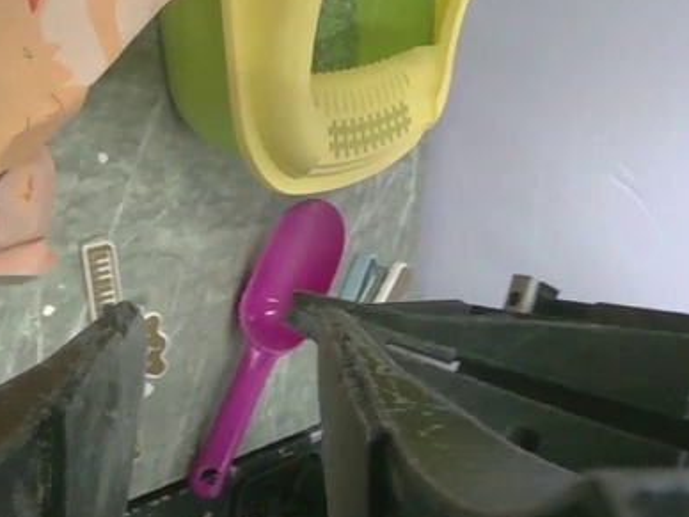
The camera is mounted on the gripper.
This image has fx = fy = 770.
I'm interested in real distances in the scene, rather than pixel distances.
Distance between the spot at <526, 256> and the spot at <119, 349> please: approximately 80.3 cm
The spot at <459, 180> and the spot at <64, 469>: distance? approximately 85.4 cm
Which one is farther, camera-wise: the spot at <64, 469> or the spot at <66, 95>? the spot at <66, 95>
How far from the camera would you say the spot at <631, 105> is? approximately 82.1 cm
